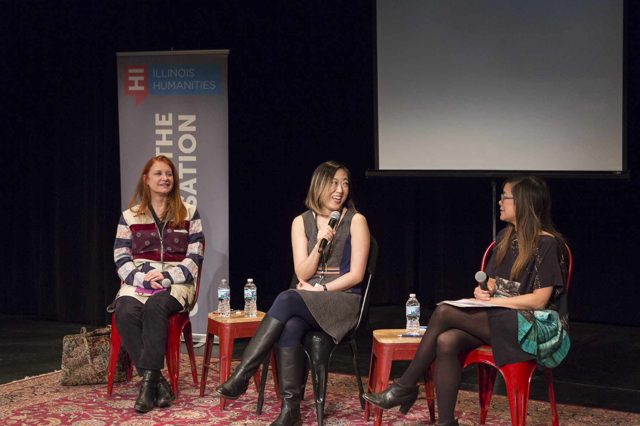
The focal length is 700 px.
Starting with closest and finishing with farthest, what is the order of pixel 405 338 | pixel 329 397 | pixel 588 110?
pixel 405 338, pixel 329 397, pixel 588 110

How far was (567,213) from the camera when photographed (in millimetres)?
5749

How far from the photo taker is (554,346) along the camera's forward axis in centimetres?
282

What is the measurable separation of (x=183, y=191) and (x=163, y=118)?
520mm

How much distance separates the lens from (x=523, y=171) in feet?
15.6

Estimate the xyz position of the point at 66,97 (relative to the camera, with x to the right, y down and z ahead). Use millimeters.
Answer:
(-2150, -981, 5984)

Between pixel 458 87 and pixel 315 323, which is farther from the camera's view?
pixel 458 87

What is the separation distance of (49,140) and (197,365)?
289cm

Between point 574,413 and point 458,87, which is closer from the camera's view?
point 574,413

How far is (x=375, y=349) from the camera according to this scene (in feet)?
10.1

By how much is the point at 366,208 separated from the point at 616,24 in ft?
9.55

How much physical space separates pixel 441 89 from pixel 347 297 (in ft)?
7.41

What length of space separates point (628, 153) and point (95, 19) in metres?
4.42

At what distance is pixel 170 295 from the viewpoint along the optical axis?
141 inches

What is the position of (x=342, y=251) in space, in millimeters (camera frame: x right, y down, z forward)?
(110, 186, 3405)

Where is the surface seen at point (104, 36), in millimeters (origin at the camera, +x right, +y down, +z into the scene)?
(-1787, -1470, 5864)

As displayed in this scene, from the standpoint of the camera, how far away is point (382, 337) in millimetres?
3026

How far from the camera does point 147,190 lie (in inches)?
153

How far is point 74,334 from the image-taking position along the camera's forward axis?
17.7ft

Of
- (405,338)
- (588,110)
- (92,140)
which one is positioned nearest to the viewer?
(405,338)

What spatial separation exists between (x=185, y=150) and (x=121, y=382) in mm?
1673

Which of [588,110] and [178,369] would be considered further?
[588,110]

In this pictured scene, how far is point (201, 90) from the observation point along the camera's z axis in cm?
482
